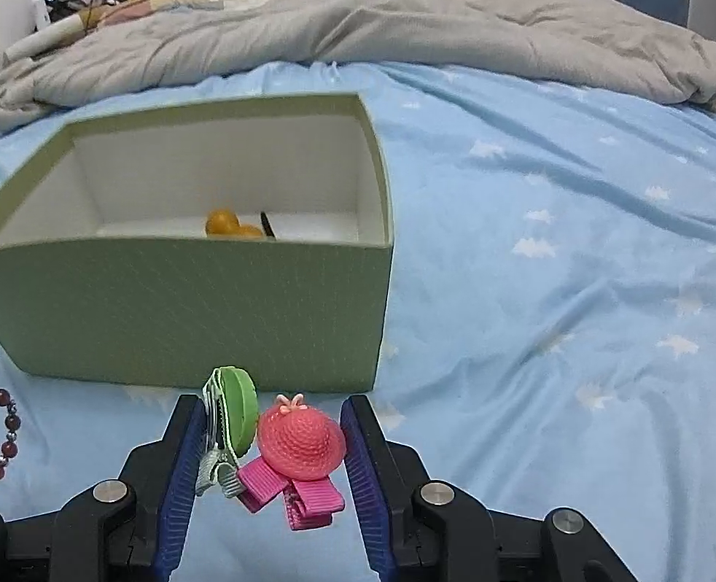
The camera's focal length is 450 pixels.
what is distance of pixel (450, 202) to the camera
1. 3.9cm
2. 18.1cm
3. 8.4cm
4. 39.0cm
4

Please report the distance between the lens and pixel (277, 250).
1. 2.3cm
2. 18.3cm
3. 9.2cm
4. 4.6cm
2

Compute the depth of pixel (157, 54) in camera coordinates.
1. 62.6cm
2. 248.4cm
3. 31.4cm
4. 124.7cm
1

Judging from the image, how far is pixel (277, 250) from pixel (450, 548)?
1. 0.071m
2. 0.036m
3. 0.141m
3

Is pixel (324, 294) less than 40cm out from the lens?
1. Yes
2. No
1

